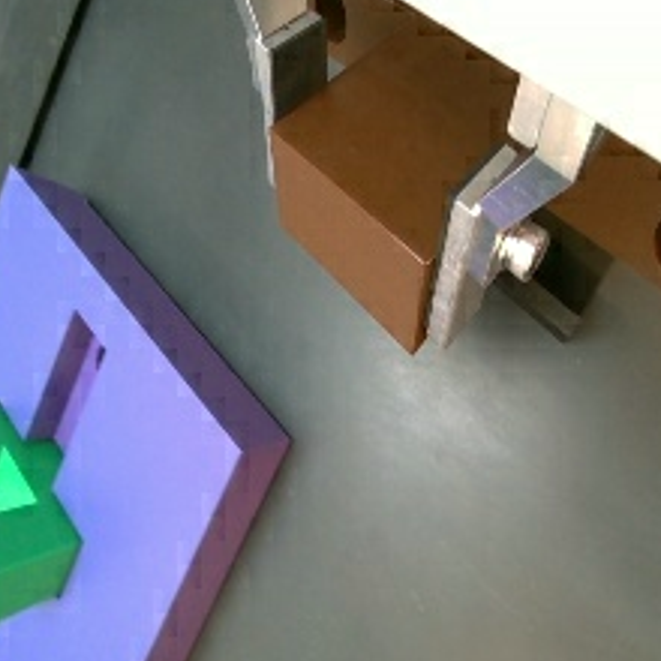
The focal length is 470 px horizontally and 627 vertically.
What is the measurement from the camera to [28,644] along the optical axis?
0.28 meters

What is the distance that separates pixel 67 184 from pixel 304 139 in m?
0.30

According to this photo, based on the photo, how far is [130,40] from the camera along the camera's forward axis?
1.153 feet

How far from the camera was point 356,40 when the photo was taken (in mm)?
216

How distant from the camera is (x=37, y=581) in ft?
0.84

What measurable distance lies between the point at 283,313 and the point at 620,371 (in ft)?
0.58

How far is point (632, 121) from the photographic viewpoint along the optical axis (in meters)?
0.06

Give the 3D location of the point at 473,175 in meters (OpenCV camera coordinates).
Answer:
(0.035, -0.028, 0.114)

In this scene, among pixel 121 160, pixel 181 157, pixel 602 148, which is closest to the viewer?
pixel 602 148

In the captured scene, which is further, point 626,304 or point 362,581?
point 362,581

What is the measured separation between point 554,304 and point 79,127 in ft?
1.18

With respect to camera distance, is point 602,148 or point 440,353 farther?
point 440,353

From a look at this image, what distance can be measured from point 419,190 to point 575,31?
0.252ft

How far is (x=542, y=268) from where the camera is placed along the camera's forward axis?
8.73 inches

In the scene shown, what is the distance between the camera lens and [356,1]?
205mm

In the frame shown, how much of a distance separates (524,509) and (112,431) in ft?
0.72

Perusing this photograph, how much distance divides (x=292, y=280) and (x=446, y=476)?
0.397 ft

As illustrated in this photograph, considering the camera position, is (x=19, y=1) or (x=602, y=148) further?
(x=19, y=1)

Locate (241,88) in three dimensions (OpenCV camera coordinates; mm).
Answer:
(-58, -119, 307)

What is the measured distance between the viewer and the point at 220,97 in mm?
314

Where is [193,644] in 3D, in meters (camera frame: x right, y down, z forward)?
(-0.087, 0.150, 0.299)

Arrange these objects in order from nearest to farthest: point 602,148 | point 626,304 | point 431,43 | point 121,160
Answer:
point 602,148 < point 431,43 < point 626,304 < point 121,160

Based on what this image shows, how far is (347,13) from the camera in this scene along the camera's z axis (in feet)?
0.70
